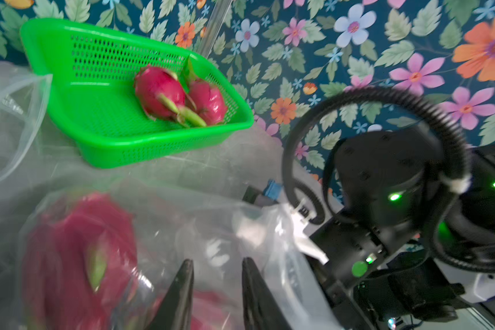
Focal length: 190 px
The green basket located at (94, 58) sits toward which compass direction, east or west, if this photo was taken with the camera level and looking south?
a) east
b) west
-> a
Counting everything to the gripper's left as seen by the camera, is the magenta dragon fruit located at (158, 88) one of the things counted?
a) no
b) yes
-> b
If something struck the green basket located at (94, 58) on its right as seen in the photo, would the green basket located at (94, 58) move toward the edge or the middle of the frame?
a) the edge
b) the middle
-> a
